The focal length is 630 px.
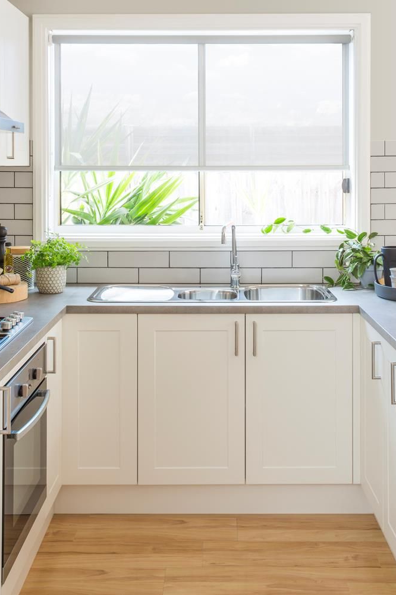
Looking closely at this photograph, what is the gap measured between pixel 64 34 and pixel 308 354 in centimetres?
206

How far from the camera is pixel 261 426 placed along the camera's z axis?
271cm

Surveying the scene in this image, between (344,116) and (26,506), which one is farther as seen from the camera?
(344,116)

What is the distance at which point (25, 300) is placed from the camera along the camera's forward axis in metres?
2.82

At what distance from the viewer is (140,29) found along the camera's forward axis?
3159 millimetres

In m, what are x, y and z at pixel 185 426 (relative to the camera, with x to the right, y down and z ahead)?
(-0.06, 0.55, 2.71)

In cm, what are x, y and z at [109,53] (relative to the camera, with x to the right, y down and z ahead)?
(-46, -128, 330)

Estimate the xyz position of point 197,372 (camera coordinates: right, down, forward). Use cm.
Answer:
(0, 32, 269)

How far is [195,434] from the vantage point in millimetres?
2711

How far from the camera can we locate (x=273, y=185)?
340 centimetres

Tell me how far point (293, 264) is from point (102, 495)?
148cm

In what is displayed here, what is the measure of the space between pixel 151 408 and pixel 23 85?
169 cm

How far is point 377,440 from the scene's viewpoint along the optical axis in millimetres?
2392

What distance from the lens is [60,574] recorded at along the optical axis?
2324 millimetres

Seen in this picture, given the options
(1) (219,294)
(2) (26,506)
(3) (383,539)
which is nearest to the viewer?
(2) (26,506)

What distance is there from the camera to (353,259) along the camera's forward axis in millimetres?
3087

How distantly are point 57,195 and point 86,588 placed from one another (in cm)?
199

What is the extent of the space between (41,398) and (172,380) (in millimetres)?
636

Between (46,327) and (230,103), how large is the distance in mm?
1671

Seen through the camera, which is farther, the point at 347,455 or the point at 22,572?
the point at 347,455

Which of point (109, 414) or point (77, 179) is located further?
point (77, 179)

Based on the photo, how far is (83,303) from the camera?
273 cm

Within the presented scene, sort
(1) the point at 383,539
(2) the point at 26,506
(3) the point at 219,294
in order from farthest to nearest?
1. (3) the point at 219,294
2. (1) the point at 383,539
3. (2) the point at 26,506
